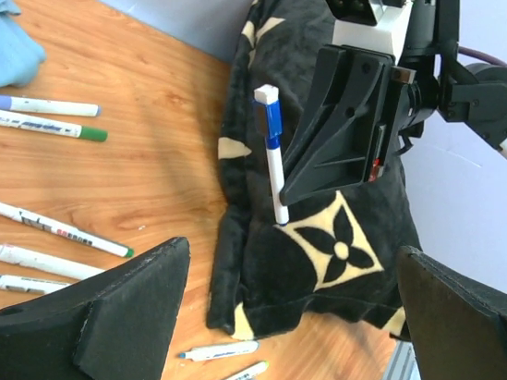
fingertip plane to the white marker at 19,214 ... 83 mm
gripper lateral delta to the blue cloth at 17,57 ... left: 247 mm
the blue cloth at 17,57 approach-axis distance ahead of gripper ... 214 mm
side shift to align with the white marker at 19,214 ... left: 210 mm
